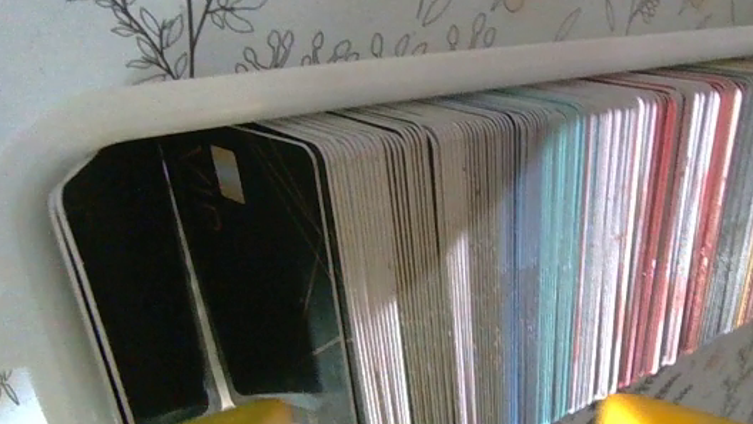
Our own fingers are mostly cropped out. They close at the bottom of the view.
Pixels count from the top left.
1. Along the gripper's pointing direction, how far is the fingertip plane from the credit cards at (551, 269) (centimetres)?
Roughly 3.5 cm
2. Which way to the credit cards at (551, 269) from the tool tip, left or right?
Right
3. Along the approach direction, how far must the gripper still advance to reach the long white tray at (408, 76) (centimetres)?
Roughly 3.7 cm
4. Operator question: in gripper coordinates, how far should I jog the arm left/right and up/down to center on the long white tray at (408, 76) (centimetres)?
0.7 cm left, then 5.0 cm up
